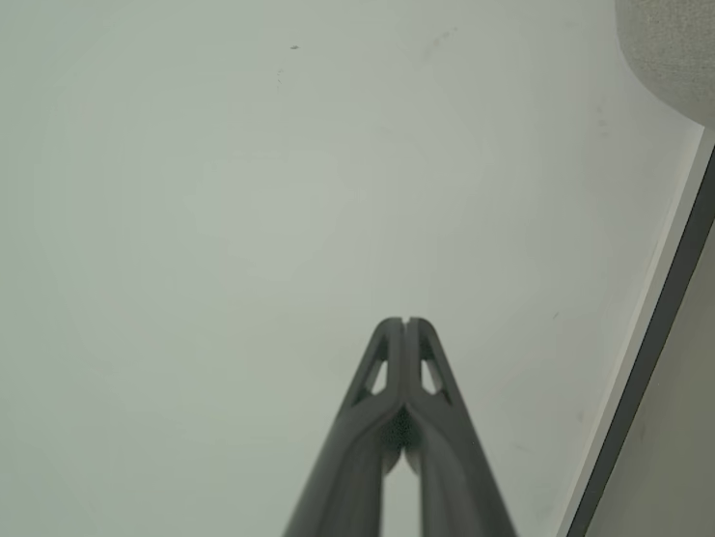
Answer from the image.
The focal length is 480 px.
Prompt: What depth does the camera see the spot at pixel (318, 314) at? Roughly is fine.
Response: 71 cm

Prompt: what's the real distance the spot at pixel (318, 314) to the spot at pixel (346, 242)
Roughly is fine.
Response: 12 cm

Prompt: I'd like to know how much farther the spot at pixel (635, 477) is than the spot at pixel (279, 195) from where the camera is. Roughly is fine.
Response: 12 cm

